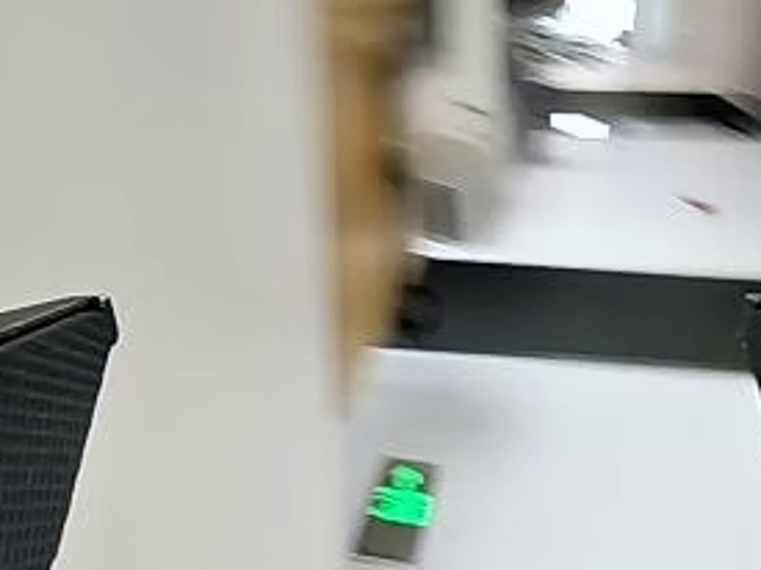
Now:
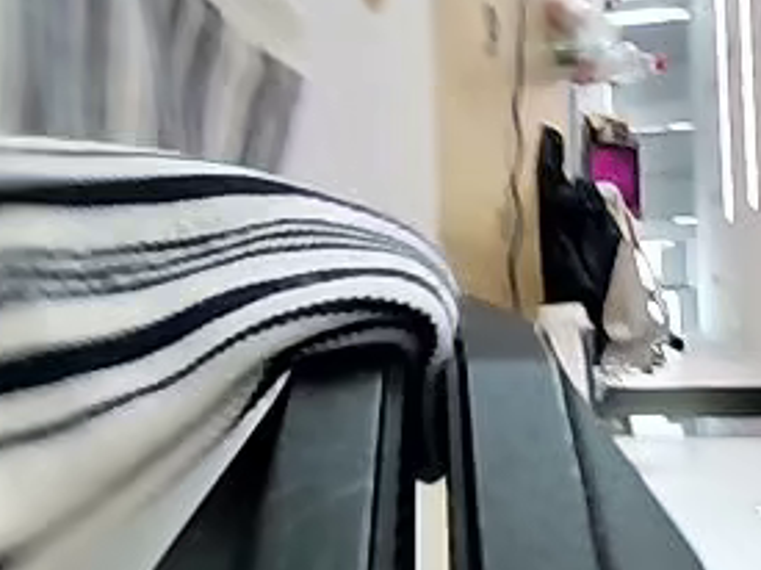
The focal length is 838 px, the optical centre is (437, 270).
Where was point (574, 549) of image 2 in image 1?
moved
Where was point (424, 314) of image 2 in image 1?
moved
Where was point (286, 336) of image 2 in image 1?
moved
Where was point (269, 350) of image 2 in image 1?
moved
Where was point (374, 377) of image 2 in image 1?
on the gripper
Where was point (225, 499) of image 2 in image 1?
on the gripper
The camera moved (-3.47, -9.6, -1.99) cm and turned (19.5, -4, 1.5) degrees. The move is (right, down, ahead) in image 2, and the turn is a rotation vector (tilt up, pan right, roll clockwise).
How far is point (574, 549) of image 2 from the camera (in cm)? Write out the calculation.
In image 1: it moved, so can't triangulate
Depth by eye ≈ 6.1 cm
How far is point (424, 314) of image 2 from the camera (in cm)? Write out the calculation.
In image 1: it moved, so can't triangulate
Depth by eye ≈ 8.5 cm
